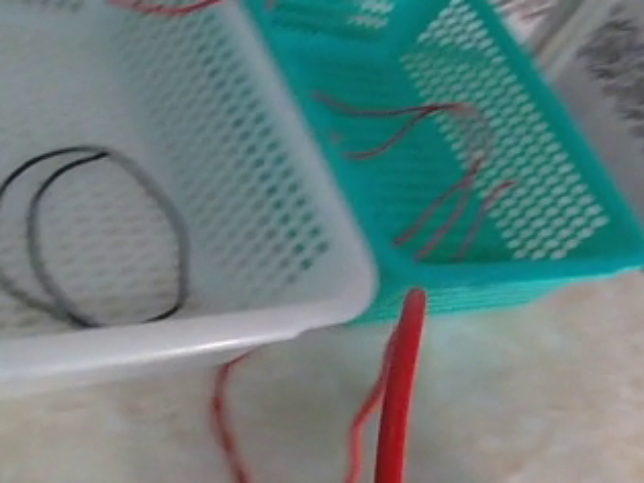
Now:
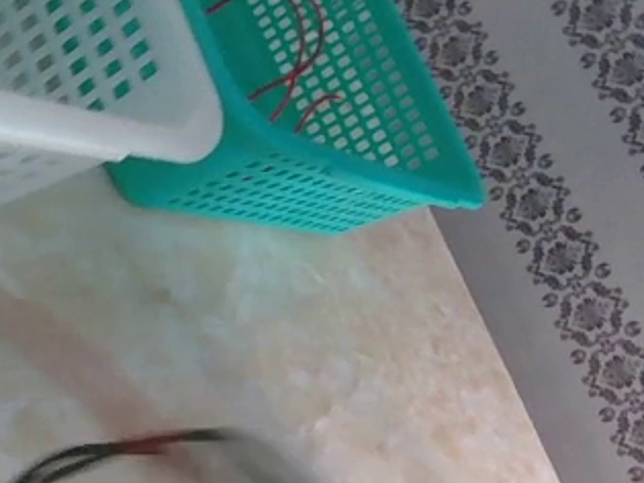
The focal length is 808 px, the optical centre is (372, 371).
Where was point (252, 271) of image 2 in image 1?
[445, 356]
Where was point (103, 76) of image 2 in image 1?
[294, 254]
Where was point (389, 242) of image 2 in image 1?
[584, 295]
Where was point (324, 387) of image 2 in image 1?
[516, 446]
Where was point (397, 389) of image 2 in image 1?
[593, 436]
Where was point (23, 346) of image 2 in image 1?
[264, 456]
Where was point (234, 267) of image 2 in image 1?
[428, 356]
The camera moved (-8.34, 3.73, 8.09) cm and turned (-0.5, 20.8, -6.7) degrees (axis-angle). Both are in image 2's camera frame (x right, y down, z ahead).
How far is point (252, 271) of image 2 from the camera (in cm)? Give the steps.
In image 1: (445, 356)
Lens distortion: small
Without the rotation = (445, 356) rotated by (0.5, -20.8, 6.7) degrees = (148, 339)
Parallax in x = 148 - 252 = -104 px
Pixels from centre = 148 - 372 = -224 px
Depth = (focal length × move right - pixels from centre × move ahead) / parallax = (808 × (-8.34) - (-224) × 8.09) / (-104) = (-6738.72 - (-1812.16)) / (-104) = -4926.56 / (-104) = 47.4 cm
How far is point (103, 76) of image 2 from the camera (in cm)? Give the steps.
In image 1: (294, 254)
Lens distortion: small
Without the rotation = (294, 254) rotated by (0.5, -20.8, 6.7) degrees = (-10, 206)
Parallax in y = 206 - 76 = 130 px
Pixels from centre = 206 - 371 = -165 px
Depth = (focal length × move down - pixels from centre × move ahead) / parallax = (808 × 3.73 - (-165) × 8.09) / 130 = (3013.84 - (-1334.85)) / 130 = 4348.69 / 130 = 33.5 cm
